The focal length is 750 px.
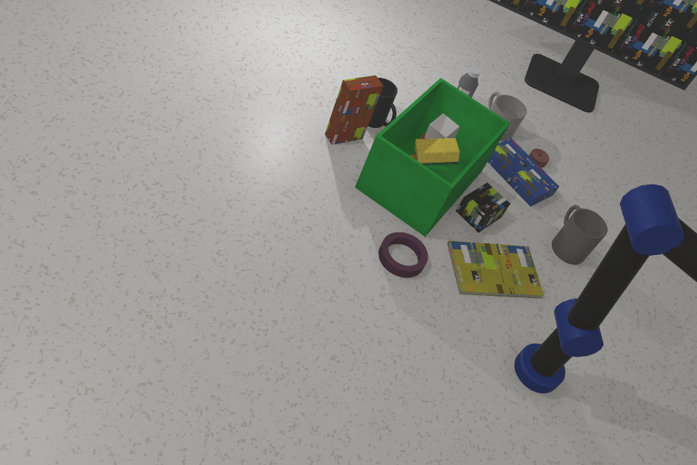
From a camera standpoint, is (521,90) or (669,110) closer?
(521,90)

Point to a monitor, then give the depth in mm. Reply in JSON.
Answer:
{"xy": [616, 34], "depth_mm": 2074}

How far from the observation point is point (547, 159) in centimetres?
196.3

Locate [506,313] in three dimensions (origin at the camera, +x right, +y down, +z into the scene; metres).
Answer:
(0.343, 0.176, 1.631)

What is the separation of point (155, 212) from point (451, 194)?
62.8 cm

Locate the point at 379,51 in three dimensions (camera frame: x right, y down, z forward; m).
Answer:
(0.086, -0.503, 2.094)

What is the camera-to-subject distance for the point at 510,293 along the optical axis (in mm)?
1656

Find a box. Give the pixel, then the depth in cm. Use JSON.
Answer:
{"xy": [353, 109], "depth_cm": 174.1}

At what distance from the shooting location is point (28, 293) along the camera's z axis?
4.465ft

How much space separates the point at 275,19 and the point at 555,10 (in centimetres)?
77.5

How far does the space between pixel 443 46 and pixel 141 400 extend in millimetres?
1381

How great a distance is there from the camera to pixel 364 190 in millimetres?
1734

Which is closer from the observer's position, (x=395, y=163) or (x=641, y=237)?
(x=641, y=237)

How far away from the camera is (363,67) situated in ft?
6.668

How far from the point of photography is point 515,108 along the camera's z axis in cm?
200.3

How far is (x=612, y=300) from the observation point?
51.13 inches

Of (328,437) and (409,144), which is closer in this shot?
(328,437)

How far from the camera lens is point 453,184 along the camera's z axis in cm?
158.7

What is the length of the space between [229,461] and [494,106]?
1146mm
